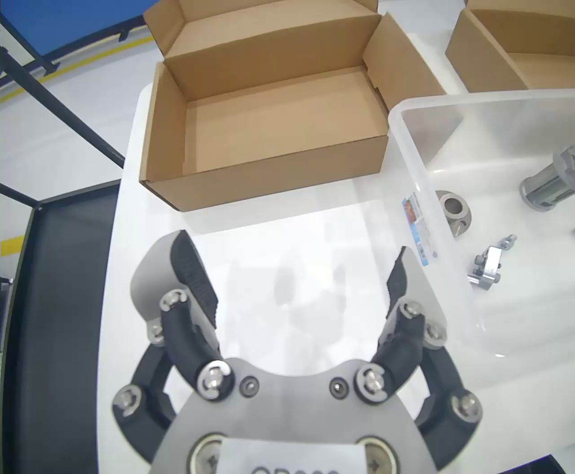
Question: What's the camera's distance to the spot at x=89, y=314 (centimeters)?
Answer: 42.5

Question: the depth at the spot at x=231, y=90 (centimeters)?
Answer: 32.7

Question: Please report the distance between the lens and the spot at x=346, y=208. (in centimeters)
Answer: 25.1

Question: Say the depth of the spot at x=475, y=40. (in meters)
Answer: 0.252

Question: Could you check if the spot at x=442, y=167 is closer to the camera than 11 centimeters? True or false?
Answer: false

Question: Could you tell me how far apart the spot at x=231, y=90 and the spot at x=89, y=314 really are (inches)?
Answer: 20.4

